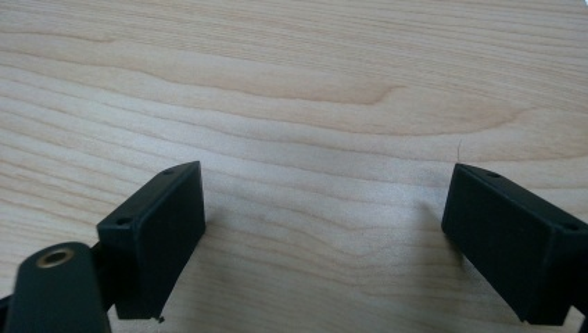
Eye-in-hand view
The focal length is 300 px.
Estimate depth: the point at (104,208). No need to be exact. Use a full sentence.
The point at (104,208) appears at a camera distance of 10 cm.

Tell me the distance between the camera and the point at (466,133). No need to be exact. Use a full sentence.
Seen from the camera, the point at (466,133) lies at a depth of 12 cm.

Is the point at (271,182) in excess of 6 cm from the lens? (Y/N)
Y

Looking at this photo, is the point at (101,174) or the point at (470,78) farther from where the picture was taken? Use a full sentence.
Of the point at (101,174) and the point at (470,78), the one with the larger depth is the point at (470,78).

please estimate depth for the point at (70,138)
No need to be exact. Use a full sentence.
In this image, the depth of the point at (70,138) is roughly 12 cm.

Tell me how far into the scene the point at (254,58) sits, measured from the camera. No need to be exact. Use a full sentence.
Relative to the camera, the point at (254,58) sits at a depth of 14 cm.

